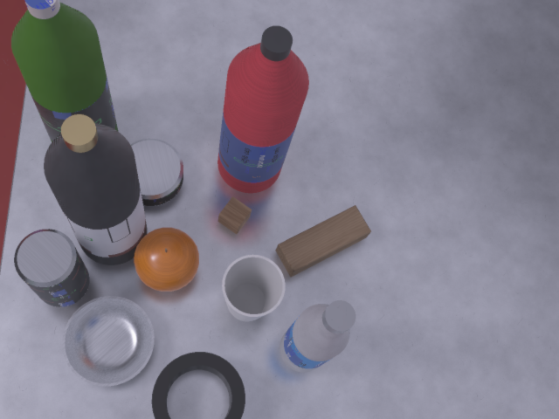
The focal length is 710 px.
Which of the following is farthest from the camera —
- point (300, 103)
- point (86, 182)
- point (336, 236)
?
point (336, 236)

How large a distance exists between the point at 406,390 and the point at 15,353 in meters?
0.48

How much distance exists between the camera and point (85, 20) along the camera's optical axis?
0.73 metres

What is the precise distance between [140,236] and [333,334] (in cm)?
29.2

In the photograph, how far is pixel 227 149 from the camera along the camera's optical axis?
0.86m

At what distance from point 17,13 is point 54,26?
124.7 centimetres

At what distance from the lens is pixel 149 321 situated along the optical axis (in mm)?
854

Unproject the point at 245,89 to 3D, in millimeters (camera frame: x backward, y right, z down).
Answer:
(-722, -34, -123)

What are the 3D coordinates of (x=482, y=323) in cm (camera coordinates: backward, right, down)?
(-93.6, 26.9, 15.1)

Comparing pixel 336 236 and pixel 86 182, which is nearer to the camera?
pixel 86 182

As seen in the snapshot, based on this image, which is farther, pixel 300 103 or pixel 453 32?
pixel 453 32

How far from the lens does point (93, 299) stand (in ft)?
2.80

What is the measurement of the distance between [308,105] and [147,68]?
234mm

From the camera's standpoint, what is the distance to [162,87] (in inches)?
38.91

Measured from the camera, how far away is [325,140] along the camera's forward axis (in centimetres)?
99.3

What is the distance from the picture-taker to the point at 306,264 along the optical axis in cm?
89.8

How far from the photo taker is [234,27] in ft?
3.39

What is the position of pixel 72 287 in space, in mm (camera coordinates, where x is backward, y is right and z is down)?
(-815, -238, 90)

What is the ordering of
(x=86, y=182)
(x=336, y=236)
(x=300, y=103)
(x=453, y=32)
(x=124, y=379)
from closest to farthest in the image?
(x=86, y=182) → (x=300, y=103) → (x=124, y=379) → (x=336, y=236) → (x=453, y=32)

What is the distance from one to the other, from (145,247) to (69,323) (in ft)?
0.42

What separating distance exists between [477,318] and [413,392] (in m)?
0.13

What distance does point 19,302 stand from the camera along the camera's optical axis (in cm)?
87.0
